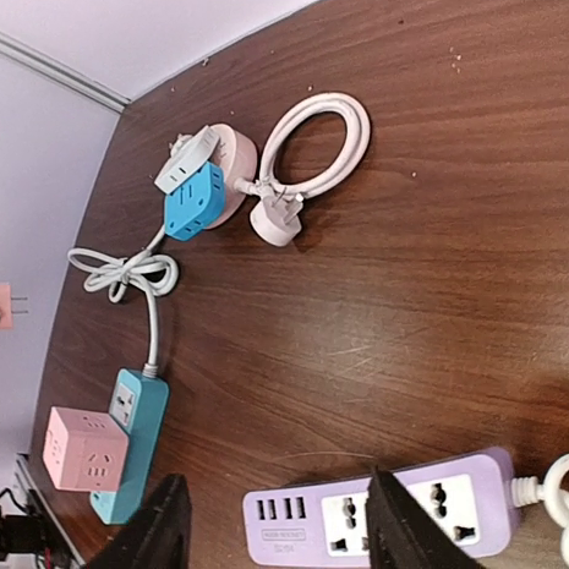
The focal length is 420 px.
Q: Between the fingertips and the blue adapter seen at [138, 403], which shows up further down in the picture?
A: In the picture, the fingertips appear further down.
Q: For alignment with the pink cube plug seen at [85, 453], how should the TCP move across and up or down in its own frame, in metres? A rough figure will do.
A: The sideways and vertical offset from the gripper's axis to the pink cube plug seen at [85, 453] is 0.16 metres to the left and 0.18 metres down.
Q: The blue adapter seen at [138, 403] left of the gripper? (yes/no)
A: Yes.
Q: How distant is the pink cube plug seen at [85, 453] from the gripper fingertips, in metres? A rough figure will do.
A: The distance separating the pink cube plug seen at [85, 453] from the fingertips is 0.28 metres.
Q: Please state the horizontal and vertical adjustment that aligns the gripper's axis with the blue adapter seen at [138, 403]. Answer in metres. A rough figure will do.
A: In the gripper's frame, pointing the fingers straight at the blue adapter seen at [138, 403] calls for a shift of 0.12 metres to the left and 0.16 metres down.
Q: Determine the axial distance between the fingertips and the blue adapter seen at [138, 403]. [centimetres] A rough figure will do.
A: Along the tool axis, the blue adapter seen at [138, 403] sits beyond the tool tip by 21 centimetres.
